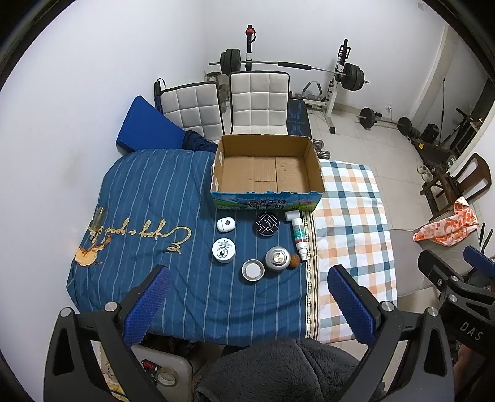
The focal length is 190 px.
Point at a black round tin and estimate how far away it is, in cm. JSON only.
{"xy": [267, 223], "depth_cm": 57.5}
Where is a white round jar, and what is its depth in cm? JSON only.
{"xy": [223, 250], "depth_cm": 52.5}
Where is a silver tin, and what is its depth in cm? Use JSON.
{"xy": [277, 258], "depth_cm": 49.6}
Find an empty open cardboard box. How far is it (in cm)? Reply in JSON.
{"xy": [266, 168], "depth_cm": 69.6}
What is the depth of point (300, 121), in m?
1.705
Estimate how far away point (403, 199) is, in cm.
150.2
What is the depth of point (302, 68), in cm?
146.6
